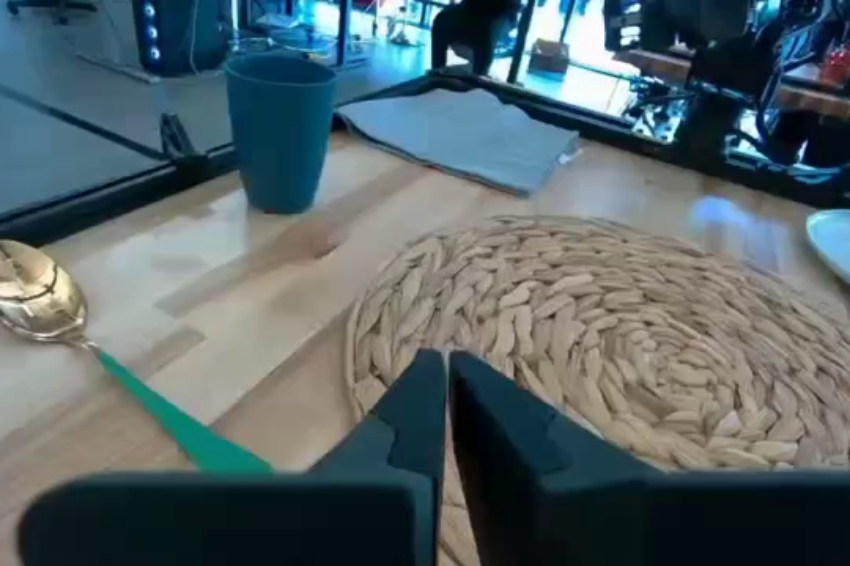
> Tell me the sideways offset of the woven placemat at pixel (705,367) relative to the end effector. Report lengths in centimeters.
My estimate is 16.2 cm to the right.
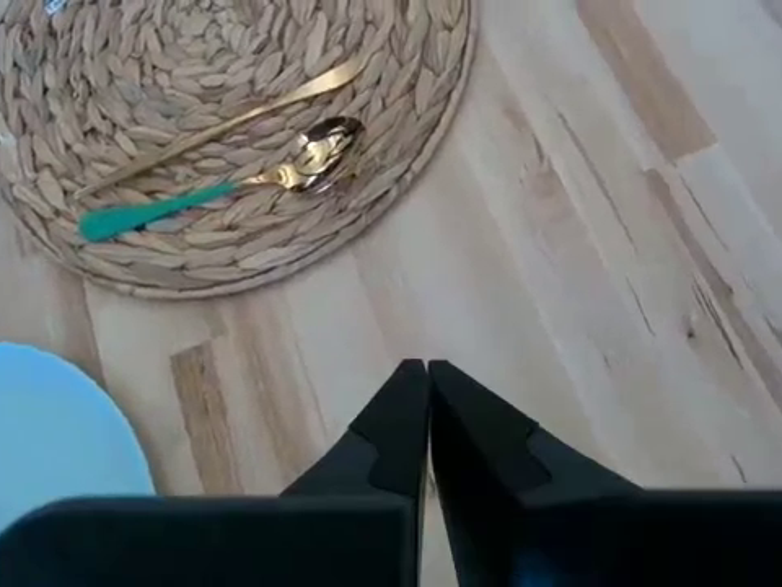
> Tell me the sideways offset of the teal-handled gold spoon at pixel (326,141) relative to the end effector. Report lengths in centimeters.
My estimate is 4.7 cm to the left.
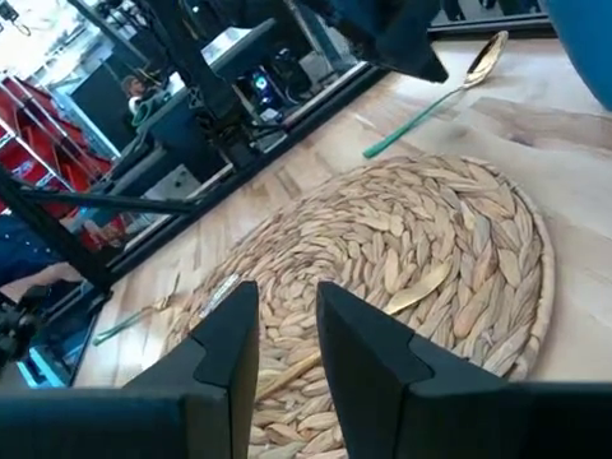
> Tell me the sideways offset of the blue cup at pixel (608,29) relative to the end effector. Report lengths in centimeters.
My estimate is 21.9 cm to the right.
